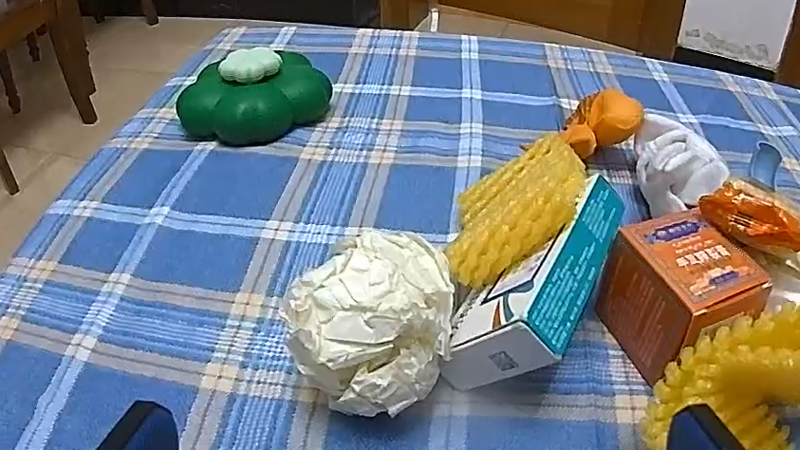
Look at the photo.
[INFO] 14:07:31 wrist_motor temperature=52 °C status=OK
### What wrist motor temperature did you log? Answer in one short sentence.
The logged wrist motor temperature was 52 °C.

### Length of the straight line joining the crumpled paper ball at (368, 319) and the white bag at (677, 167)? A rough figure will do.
16 cm

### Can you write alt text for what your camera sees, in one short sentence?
Assorted boxes, wrappers and foam netting sit on a cloth-covered table near a green lobed object.

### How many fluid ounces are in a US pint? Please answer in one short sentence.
A US pint contains 16 US fluid ounces.

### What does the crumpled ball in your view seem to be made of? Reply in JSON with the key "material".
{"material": "paper"}

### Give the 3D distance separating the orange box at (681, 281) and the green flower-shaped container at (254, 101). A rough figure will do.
24 cm

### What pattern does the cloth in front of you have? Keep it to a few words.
Blue and white plaid

